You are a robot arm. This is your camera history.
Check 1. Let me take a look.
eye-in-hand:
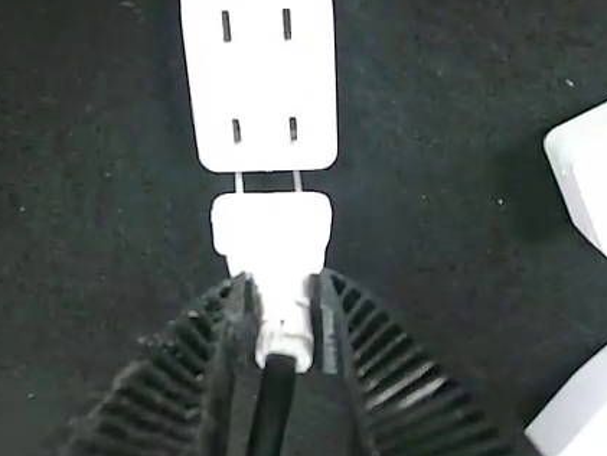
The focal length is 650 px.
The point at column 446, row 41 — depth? 14.3 centimeters.
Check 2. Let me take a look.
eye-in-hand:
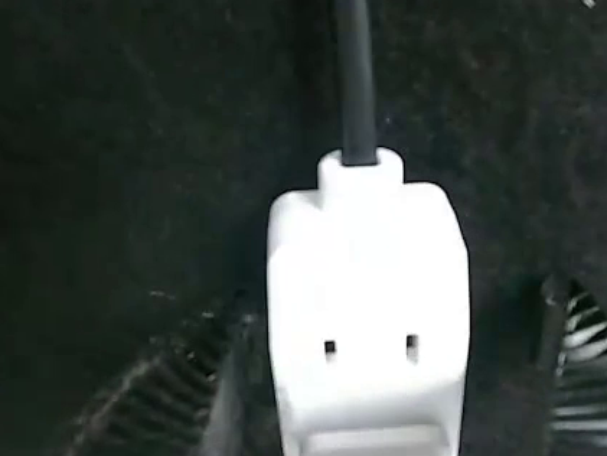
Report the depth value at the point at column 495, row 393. 12.0 centimeters.
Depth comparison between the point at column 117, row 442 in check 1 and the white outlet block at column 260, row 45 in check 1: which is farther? The white outlet block at column 260, row 45 in check 1.
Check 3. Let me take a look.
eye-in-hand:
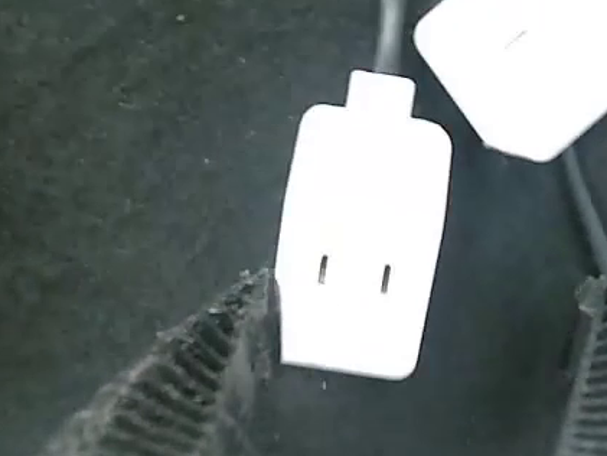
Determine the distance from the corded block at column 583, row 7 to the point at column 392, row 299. 6.0 centimeters.
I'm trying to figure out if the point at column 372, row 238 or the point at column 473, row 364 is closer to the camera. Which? The point at column 372, row 238.
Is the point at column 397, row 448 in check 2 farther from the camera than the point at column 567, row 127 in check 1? No.
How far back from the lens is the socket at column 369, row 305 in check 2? 8.8 centimeters.
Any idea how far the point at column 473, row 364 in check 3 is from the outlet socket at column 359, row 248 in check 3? 4.9 centimeters.
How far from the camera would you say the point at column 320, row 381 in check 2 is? 9.2 centimeters.
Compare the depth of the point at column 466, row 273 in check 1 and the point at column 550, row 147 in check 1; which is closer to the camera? The point at column 550, row 147 in check 1.
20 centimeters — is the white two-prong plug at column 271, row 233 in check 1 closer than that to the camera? Yes.
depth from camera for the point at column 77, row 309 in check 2 11.3 centimeters.
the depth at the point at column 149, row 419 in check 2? 9.3 centimeters.
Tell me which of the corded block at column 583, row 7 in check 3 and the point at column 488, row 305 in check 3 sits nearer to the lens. The corded block at column 583, row 7 in check 3.
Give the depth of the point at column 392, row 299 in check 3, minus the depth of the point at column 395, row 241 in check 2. 3.4 centimeters.
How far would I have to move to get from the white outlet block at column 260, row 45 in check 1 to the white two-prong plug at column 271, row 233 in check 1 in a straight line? 3.8 centimeters.
